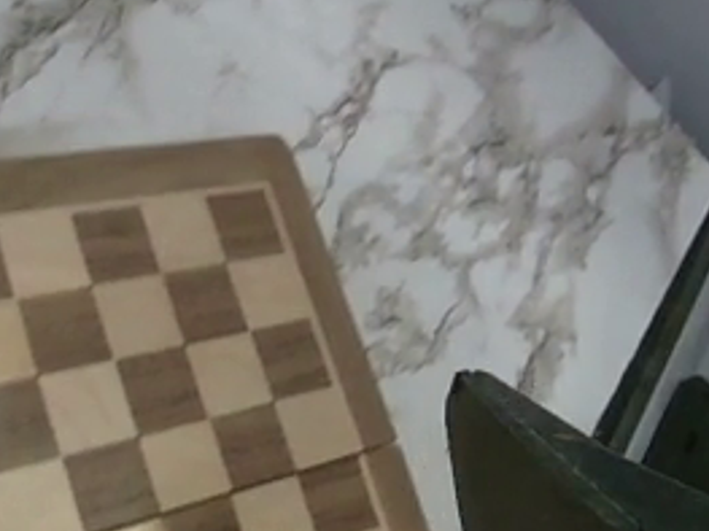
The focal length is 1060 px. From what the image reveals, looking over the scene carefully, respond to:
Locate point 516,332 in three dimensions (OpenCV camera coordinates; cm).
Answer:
(8.0, 3.4, 54.8)

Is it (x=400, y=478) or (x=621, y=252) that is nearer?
(x=400, y=478)

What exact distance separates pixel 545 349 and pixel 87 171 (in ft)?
0.86

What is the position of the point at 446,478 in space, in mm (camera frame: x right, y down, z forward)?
(40, 96, 487)

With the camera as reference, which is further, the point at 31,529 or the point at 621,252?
the point at 621,252

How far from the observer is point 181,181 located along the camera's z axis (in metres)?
0.43

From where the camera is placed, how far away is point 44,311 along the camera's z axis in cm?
37.5

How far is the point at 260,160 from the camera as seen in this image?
46.0 centimetres

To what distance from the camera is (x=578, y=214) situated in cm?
60.9

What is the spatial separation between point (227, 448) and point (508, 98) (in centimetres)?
30.0

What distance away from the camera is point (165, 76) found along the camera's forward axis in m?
0.48

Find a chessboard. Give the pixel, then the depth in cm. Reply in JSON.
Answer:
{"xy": [22, 470], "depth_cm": 35.0}

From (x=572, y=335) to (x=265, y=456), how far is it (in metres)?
0.22

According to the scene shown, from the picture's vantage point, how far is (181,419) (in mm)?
392

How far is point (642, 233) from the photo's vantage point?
637 mm

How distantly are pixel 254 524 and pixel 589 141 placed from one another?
0.34m

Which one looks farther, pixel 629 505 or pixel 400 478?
pixel 400 478

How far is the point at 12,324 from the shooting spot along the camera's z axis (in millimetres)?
366
